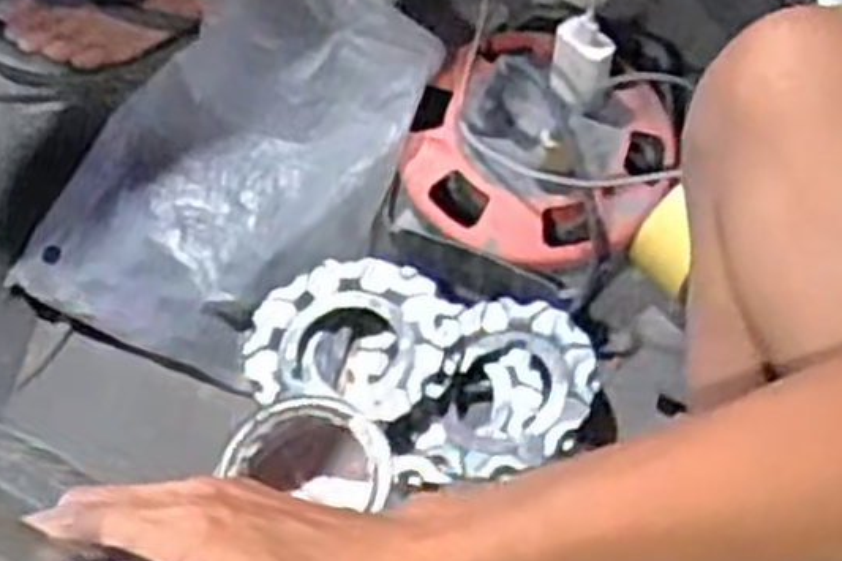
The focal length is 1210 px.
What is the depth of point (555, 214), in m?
0.807
